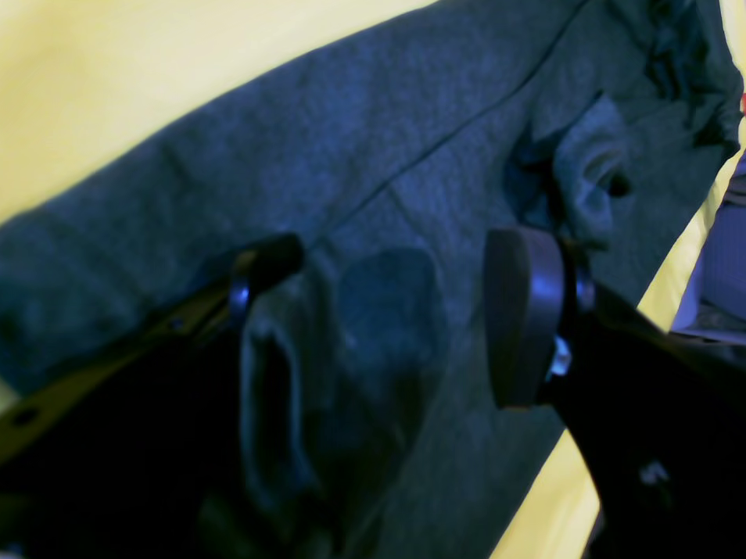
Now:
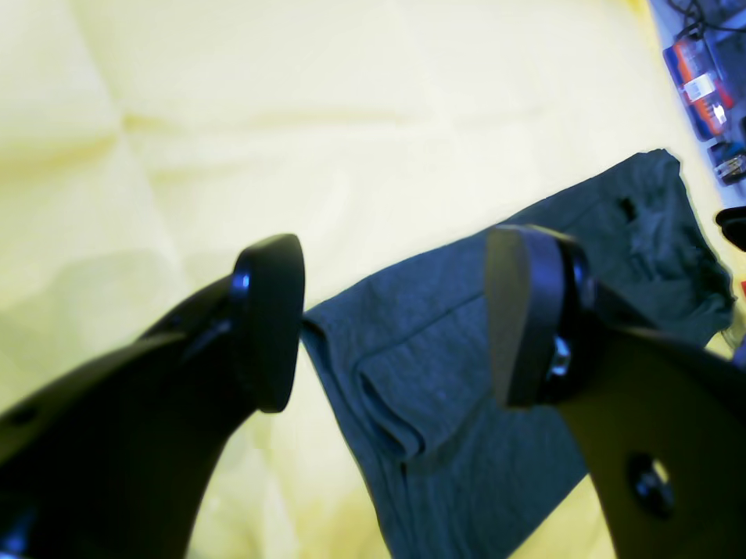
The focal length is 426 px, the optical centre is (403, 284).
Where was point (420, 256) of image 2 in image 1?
[300, 62]
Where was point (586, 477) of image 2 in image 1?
hidden
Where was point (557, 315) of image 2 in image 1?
on the gripper
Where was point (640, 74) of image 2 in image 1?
out of view
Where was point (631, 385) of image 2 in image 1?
on the gripper
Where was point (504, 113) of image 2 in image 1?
out of view
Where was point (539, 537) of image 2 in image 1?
[531, 491]
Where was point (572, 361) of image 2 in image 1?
on the gripper
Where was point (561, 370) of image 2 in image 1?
on the gripper
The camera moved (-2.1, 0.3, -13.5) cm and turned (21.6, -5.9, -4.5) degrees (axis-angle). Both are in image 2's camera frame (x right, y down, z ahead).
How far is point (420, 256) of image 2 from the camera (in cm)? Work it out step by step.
In image 1: (300, 62)
Lens distortion: small
With the camera's turn undone = (300, 62) rotated by (-21.6, 5.9, 4.5) degrees = (364, 237)
Parallax in x = 364 - 420 = -56 px
Pixels from centre = 364 - 403 = -39 px
Depth = (focal length · move right - pixels from centre · move ahead) / parallax = (426 · (-2.1) - (-39) · (-13.5)) / (-56) = (-894.6 - 526.5) / (-56) = -1421.1 / (-56) = 25.4 cm
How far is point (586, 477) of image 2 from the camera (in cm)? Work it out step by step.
In image 1: hidden, so can't triangulate
Estimated depth ≈ 31.6 cm
